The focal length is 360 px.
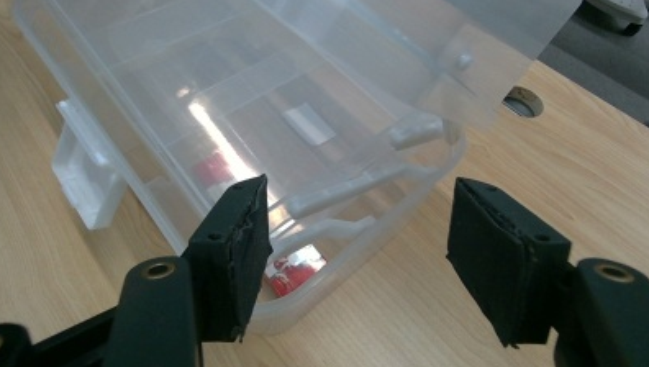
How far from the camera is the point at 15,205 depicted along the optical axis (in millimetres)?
286

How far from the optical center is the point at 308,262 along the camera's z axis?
25.6 centimetres

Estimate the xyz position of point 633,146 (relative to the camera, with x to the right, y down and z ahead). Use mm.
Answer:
(333, -40, 376)

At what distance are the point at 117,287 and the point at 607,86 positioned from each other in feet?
5.497

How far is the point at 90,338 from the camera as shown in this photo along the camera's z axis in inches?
2.51

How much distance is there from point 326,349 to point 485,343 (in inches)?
4.63

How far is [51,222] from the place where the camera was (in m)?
0.281

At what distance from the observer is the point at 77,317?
24.7cm

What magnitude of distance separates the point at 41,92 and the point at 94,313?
23.7 cm

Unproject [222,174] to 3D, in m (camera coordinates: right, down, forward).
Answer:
(-0.082, -0.007, 0.288)

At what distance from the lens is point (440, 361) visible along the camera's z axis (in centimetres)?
25.2

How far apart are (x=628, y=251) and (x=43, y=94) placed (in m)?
0.564

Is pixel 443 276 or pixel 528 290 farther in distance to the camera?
pixel 443 276

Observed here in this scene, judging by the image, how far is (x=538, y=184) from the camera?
33.9 centimetres

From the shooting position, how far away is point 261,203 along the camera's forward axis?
3.74 inches

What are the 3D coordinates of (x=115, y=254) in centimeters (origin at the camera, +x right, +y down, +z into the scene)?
(-15.9, 5.4, 27.2)

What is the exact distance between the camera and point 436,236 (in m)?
0.302

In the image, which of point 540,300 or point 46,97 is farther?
point 46,97

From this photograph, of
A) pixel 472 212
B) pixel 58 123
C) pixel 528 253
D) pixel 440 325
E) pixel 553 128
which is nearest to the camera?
pixel 528 253

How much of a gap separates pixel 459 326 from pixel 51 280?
11.83 inches

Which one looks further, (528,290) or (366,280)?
(366,280)

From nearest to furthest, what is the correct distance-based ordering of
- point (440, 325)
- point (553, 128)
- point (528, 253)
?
point (528, 253) < point (440, 325) < point (553, 128)

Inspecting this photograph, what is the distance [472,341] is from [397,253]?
0.274 ft
